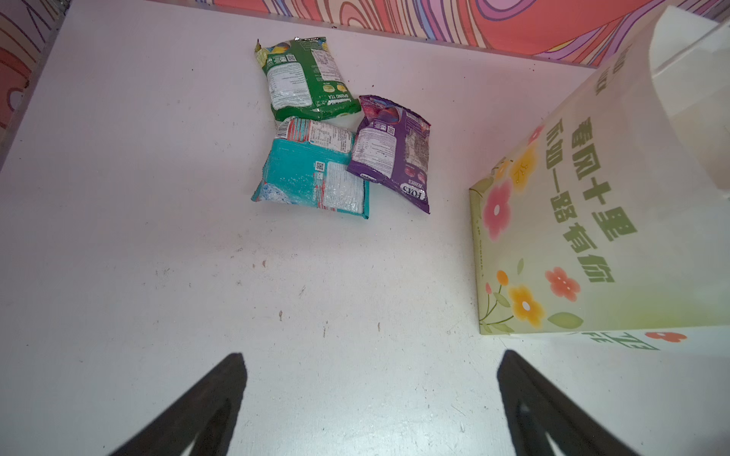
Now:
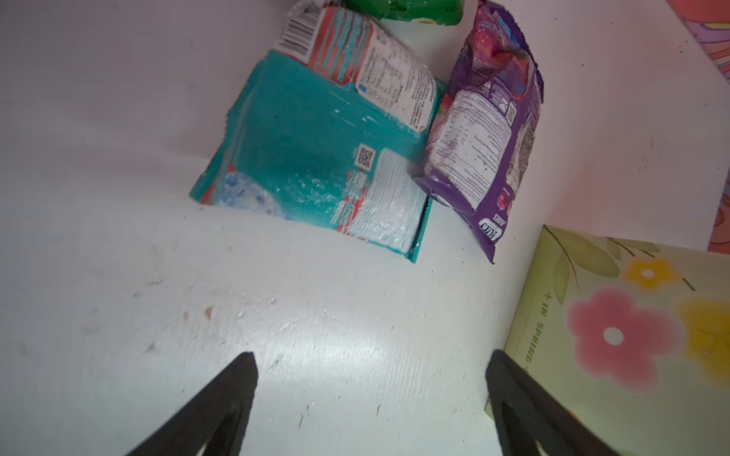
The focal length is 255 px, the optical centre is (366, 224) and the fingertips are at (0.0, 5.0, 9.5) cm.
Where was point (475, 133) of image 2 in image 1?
[371, 142]
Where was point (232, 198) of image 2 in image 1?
[266, 194]
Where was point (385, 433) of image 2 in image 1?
[390, 347]
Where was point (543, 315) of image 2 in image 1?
[479, 234]
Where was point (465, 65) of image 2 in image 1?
[365, 121]
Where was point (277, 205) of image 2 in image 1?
[286, 195]
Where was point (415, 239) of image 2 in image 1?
[364, 204]
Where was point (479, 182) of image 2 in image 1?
[384, 163]
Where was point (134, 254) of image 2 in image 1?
[230, 237]
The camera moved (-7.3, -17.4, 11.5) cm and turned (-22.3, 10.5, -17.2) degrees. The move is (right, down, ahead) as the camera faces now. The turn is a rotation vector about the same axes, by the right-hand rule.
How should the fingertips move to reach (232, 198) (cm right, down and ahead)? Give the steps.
In image 1: (266, 194)
Lens distortion: small
Without the rotation = (266, 194) rotated by (22.3, -10.5, 17.2) degrees = (219, 27)
Shift in y = 27 − 198 = -171 px
Pixels from centre = 27 − 224 = -197 px
Depth = (focal length × move down − pixels from centre × move ahead) ÷ shift = (255 × (-17.4) − (-197) × 11.5) ÷ (-171) = (-4437 − (-2265.5)) ÷ (-171) = -2171.5 ÷ (-171) = 12.7 cm
Right of the camera = (x − centre x) × depth ÷ focal length = (232 − 366) × 12.7 ÷ 255 = -6.7 cm
Down from the camera = (y − centre y) × depth ÷ focal length = (198 − 224) × 12.7 ÷ 255 = -1.3 cm
From the fingertips = (right, down, depth) − fingertips = (-6.7, -1.3, 12.7) − (0.0, 5.0, 9.5) = (-6.7, -6.3, 3.2) cm
Between the fingers? no
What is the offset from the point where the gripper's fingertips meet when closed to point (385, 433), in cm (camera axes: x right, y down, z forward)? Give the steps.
In image 1: (390, 347)
Lens distortion: small
Without the rotation = (390, 347) rotated by (22.3, -10.5, 17.2) degrees = (323, 236)
Shift in y = 236 − 433 = -197 px
Pixels from centre = 236 − 224 = 12 px
Depth = (focal length × move down − pixels from centre × move ahead) ÷ shift = (255 × (-17.4) − 12 × 11.5) ÷ (-197) = (-4437 − 138) ÷ (-197) = -4575 ÷ (-197) = 23.2 cm
Right of the camera ≈ 1.7 cm
Down from the camera ≈ 17.9 cm
From the fingertips = (right, down, depth) − fingertips = (1.7, 17.9, 23.2) − (0.0, 5.0, 9.5) = (1.7, 12.9, 13.7) cm
Between the fingers? no
